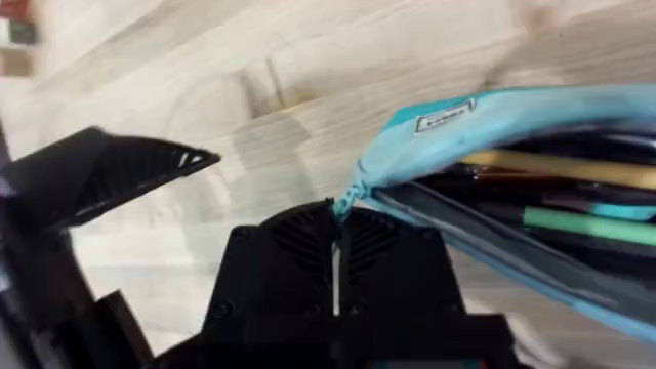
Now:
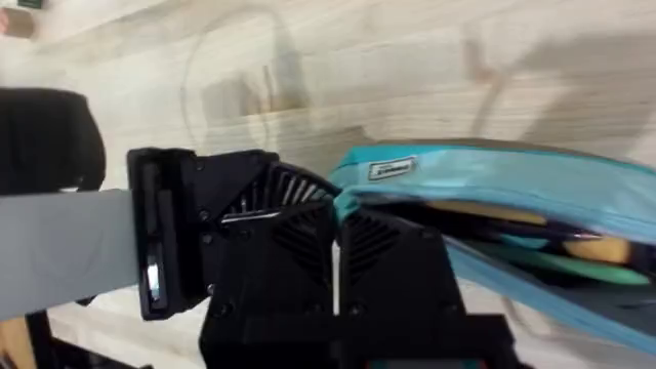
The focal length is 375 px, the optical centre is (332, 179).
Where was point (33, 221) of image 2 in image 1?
out of view
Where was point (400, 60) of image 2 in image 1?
[426, 21]
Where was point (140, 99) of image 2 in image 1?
[141, 121]
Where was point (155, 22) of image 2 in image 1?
[146, 34]
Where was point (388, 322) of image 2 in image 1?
on the gripper
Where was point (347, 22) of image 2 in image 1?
out of view
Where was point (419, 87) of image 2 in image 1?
[454, 48]
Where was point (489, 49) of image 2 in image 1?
out of view
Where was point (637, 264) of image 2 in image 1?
out of view
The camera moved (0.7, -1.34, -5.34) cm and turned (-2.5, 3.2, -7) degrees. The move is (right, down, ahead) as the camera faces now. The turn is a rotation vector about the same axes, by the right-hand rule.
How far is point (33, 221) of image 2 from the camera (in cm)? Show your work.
In image 1: out of view, so can't triangulate
Estimated depth ≈ 17.6 cm
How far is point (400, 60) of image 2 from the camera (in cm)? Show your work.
In image 1: (426, 21)
Lens distortion: small
With the camera's turn undone = (426, 21) rotated by (2.5, -3.2, 7) degrees = (425, 15)
Parallax in y = 15 - 60 = -45 px
Pixels from centre = 15 - 179 = -164 px
Depth = (focal length · move down - pixels from centre · move ahead) / parallax = (375 · (-1.34) - (-164) · (-5.34)) / (-45) = (-502.5 - 875.76) / (-45) = -1378.26 / (-45) = 30.6 cm
